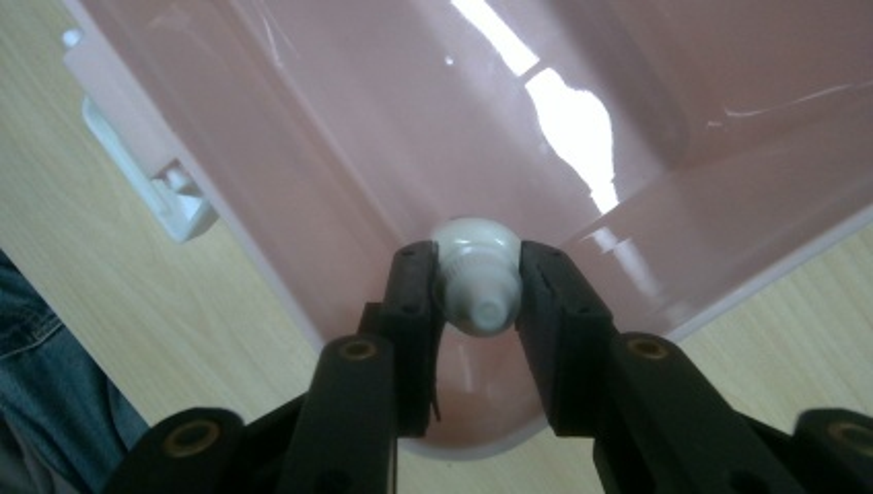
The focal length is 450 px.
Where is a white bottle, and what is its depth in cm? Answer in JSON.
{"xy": [474, 278], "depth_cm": 9.3}
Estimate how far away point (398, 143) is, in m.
0.214
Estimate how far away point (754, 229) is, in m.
0.104
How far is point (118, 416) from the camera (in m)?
0.309
